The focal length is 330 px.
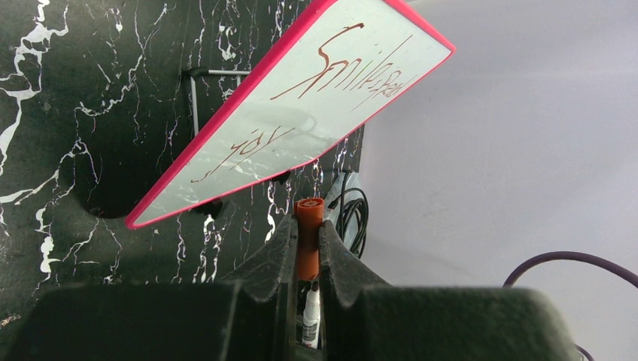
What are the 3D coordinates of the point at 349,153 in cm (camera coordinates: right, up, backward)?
(8.8, 7.4, -79.1)

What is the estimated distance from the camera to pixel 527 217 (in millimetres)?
711

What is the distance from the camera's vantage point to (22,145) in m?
0.232

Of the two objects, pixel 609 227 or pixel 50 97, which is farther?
pixel 609 227

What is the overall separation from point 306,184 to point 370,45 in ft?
1.346

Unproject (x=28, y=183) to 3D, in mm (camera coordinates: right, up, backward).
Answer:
(-212, 0, -238)

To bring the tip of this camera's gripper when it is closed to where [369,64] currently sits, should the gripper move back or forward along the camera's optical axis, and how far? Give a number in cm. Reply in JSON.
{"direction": "forward", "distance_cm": 11.2}

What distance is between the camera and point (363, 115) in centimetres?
44.2

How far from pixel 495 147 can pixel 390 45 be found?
624mm

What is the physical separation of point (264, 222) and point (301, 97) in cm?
30.6

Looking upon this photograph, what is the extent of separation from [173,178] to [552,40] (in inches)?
33.88

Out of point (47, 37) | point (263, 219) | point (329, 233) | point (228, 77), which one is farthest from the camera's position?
point (263, 219)

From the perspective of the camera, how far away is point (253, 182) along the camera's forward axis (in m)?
0.428

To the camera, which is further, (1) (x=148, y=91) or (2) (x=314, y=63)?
(1) (x=148, y=91)

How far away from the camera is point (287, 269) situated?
0.279 ft

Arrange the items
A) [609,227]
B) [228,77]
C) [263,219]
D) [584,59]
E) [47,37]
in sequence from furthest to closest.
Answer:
[584,59], [609,227], [263,219], [228,77], [47,37]

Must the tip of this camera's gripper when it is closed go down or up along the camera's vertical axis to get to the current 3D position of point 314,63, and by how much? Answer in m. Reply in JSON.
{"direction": "up", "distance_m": 0.091}

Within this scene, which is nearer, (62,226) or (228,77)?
(62,226)

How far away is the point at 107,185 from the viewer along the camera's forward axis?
290 millimetres

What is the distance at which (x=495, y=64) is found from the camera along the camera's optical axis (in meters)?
0.768

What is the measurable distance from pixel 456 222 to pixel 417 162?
0.173 metres

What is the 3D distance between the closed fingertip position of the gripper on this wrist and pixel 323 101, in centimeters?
15.7

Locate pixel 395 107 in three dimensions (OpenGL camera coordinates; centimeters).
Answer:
(22.0, 20.3, -86.9)

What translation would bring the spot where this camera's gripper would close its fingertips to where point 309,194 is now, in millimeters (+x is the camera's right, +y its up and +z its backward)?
(-4, -3, -488)

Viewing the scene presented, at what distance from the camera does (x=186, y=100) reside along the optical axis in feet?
1.164

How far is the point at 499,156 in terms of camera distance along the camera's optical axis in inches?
29.38

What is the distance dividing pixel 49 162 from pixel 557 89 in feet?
2.925
